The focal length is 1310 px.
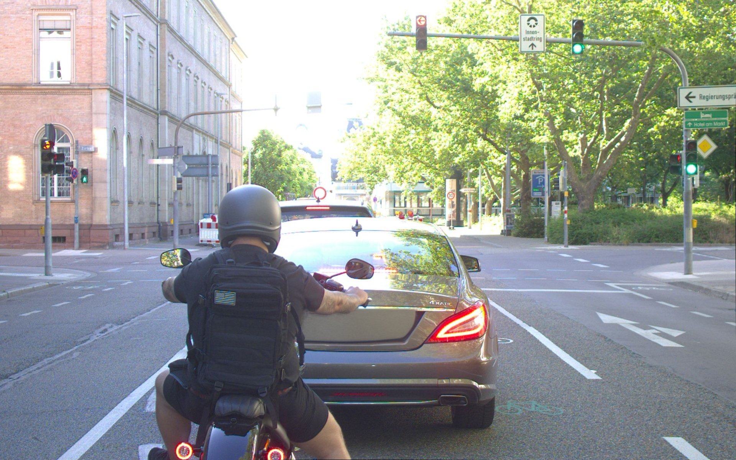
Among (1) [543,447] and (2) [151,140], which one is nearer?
(1) [543,447]

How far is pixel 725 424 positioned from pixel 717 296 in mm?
15407

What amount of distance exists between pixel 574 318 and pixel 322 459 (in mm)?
13517

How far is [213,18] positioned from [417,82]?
12492mm

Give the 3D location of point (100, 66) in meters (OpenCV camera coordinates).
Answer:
(-9.77, -5.80, 48.35)

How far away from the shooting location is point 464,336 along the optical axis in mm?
8034

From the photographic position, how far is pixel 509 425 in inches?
368

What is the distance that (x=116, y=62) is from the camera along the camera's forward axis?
48.2 metres

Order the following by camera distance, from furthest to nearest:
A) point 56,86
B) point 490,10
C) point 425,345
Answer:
point 490,10 > point 56,86 > point 425,345

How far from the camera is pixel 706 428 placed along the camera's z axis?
9.31 m

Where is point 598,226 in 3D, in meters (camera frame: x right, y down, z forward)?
(9.77, 0.06, 55.10)

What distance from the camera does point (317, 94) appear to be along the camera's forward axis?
170ft

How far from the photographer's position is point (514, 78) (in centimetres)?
5839

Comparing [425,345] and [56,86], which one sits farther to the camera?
[56,86]

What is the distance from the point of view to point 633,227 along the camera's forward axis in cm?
5393

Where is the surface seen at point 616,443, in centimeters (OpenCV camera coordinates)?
(164, 142, 858)

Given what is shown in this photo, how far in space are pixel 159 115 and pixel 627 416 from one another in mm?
49616

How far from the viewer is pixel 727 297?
24272 millimetres

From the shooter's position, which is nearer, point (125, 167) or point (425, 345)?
point (425, 345)

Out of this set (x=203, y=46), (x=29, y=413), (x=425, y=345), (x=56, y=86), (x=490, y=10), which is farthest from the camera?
(x=203, y=46)

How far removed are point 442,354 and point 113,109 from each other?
41787mm

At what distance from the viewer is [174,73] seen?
60.8m

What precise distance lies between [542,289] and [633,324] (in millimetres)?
7089
